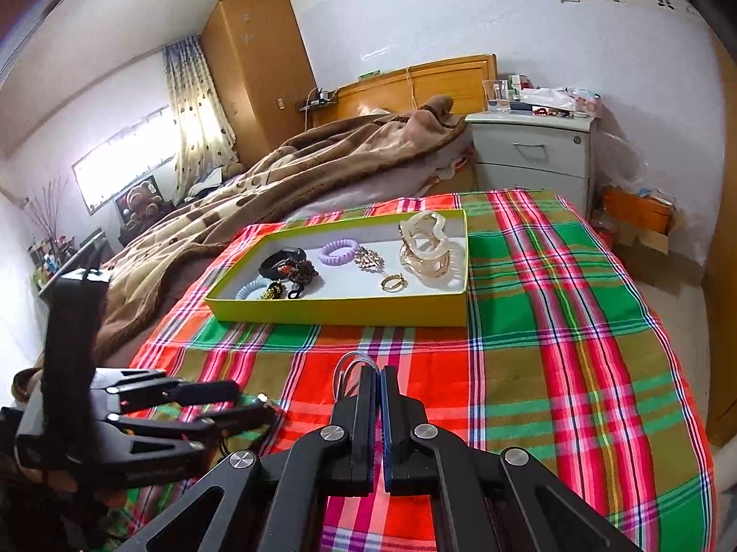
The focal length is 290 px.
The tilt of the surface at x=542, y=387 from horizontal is 0 deg.
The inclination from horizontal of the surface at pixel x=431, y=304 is 89 deg.
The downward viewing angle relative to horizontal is 33 deg.
